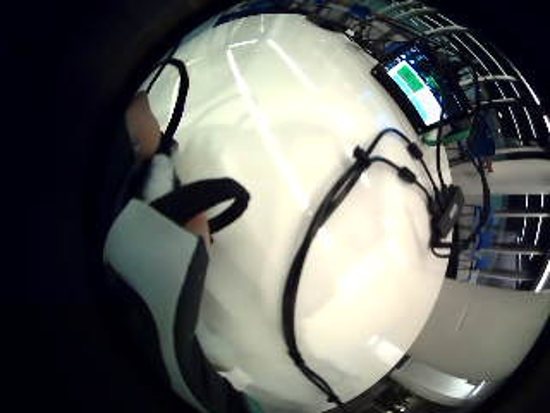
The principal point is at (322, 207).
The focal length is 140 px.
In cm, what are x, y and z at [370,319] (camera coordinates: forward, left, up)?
(11.4, -5.1, -11.9)

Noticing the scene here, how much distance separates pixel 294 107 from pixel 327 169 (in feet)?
0.195

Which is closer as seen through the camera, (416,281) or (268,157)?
(268,157)

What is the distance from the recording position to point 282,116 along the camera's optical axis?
9.0 cm

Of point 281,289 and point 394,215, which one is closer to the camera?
point 281,289

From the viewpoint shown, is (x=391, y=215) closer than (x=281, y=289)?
No

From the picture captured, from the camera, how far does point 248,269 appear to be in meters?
0.077

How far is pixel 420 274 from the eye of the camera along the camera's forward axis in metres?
0.153

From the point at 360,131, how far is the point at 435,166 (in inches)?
7.11

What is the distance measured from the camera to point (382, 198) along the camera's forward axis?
12.5cm

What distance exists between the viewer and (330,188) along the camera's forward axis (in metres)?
0.103

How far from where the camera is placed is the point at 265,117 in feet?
0.277

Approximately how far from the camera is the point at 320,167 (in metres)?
0.100

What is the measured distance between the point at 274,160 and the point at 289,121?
3.5cm

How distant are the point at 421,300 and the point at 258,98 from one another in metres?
0.330

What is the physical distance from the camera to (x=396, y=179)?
0.137m

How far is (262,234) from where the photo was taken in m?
0.082

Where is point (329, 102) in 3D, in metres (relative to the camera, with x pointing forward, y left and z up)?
(0.107, -0.006, 0.099)

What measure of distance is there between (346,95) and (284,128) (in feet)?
0.278

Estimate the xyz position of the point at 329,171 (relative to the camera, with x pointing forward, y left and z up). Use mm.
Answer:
(103, -5, 28)

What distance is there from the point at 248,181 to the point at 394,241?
5.50 inches
